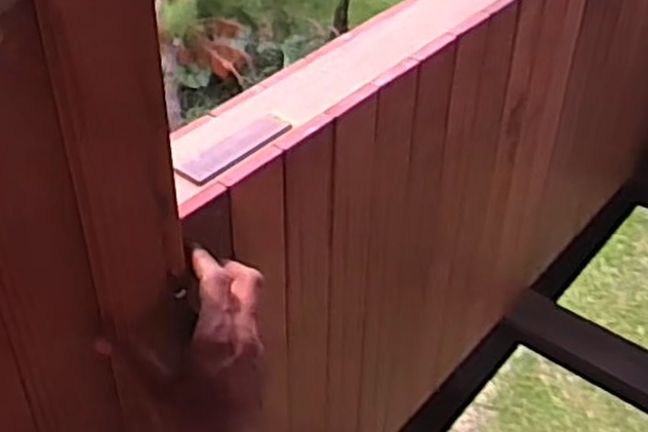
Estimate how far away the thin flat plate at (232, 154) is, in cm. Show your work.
Edges: (173, 166), (291, 128)
Physical size ≈ 10.3 cm
Size in pixels = √((291 - 173)² + (166 - 128)²) = 124 px
Focal length ≈ 800 px
Distance = focal length · physical size / size in pixels = 800 · 10.3 / 124 = 66.5 cm
